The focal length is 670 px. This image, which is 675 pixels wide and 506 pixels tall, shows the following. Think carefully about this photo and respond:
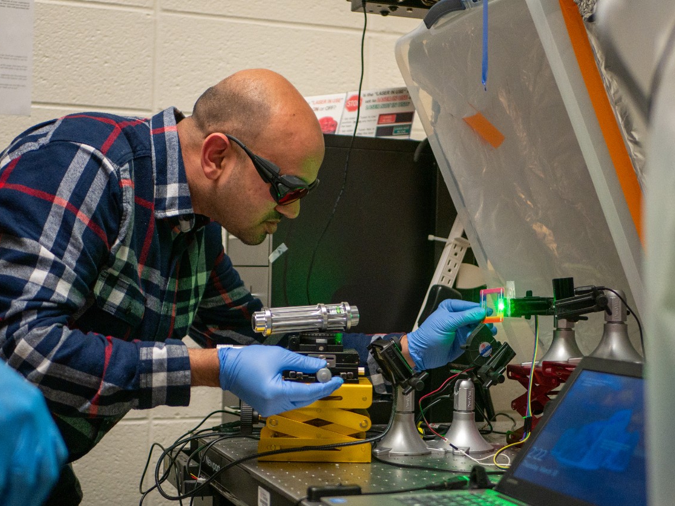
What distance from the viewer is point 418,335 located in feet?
4.11

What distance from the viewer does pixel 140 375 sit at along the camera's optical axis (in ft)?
3.34

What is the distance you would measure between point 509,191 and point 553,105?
198mm

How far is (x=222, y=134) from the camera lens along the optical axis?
50.2 inches

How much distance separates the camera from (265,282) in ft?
5.09

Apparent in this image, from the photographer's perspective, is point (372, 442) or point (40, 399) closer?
point (40, 399)

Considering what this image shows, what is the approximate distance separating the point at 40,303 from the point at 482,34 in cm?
84

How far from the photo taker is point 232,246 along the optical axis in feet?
5.57

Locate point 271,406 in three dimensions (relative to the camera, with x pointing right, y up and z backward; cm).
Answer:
(-10, -23, -101)

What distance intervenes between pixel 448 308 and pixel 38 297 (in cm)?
69

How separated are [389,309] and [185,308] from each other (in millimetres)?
467

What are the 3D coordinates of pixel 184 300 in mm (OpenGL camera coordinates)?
(-318, -99, -1388)

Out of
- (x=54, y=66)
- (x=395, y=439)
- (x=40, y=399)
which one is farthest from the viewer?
(x=54, y=66)

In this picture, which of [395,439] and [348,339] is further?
[348,339]

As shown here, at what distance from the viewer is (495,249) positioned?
1.30 meters

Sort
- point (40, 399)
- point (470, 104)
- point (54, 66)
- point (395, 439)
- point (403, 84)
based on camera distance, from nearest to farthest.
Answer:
point (40, 399)
point (395, 439)
point (470, 104)
point (54, 66)
point (403, 84)

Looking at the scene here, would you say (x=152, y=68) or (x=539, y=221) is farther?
(x=152, y=68)

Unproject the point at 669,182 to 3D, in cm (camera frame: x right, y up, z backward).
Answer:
(17, 4, -35)

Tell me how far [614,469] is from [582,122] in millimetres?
450

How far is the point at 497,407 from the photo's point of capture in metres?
1.57

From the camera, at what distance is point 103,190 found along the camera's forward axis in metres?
1.10

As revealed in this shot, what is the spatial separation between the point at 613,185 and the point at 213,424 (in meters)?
1.39

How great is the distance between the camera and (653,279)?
1.18 ft
